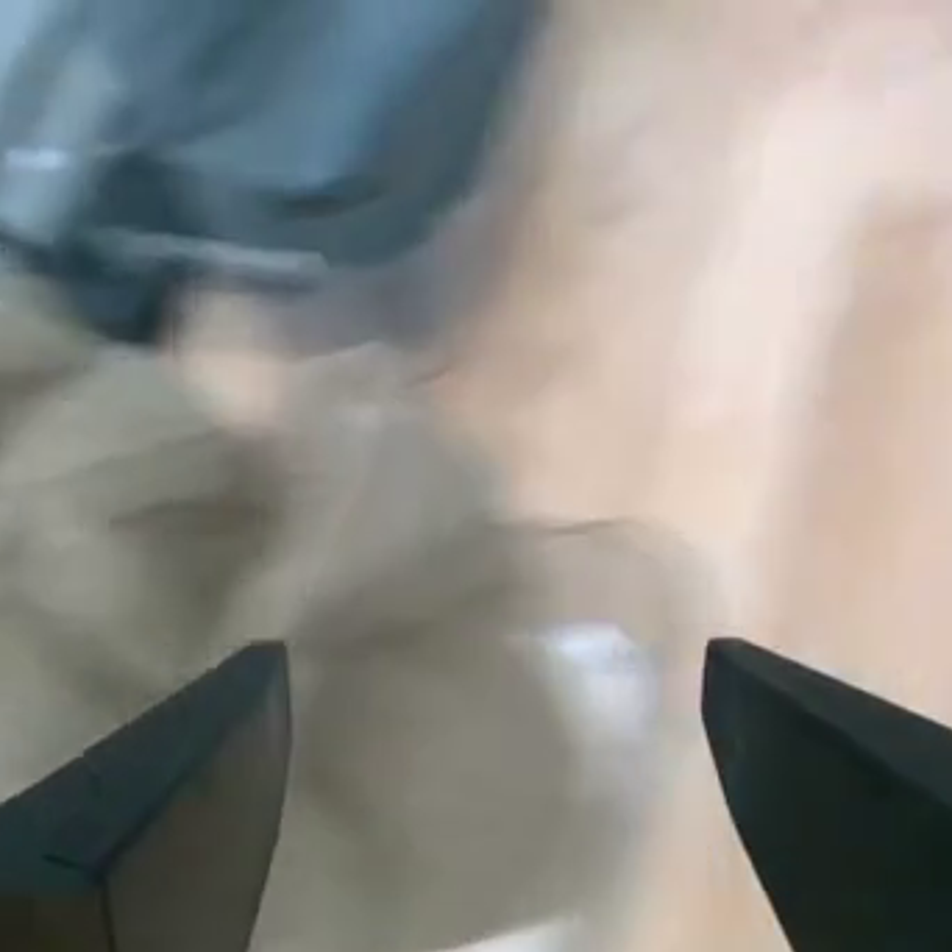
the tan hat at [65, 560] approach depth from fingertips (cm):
11
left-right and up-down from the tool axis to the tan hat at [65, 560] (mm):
94 to the left, 33 down
